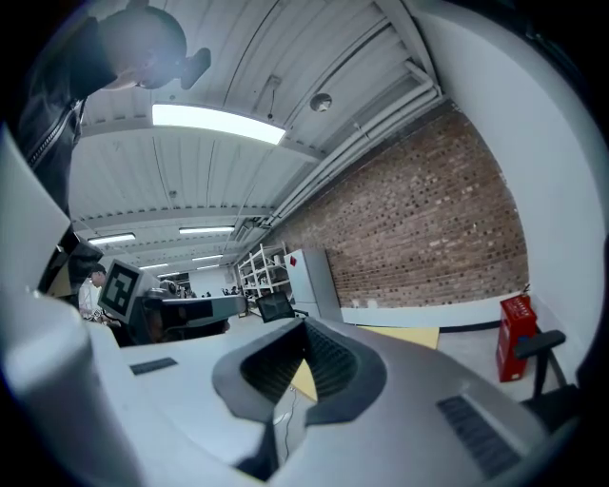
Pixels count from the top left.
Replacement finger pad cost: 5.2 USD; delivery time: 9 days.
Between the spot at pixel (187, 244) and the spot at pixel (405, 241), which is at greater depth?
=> the spot at pixel (187, 244)
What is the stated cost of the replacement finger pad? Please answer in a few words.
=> 5.2 USD
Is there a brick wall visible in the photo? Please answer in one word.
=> Yes
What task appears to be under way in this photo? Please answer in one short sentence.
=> No specific manipulation task is evident, as the gripper is not visibly holding any object.
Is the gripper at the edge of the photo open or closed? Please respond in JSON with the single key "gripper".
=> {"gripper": "open"}
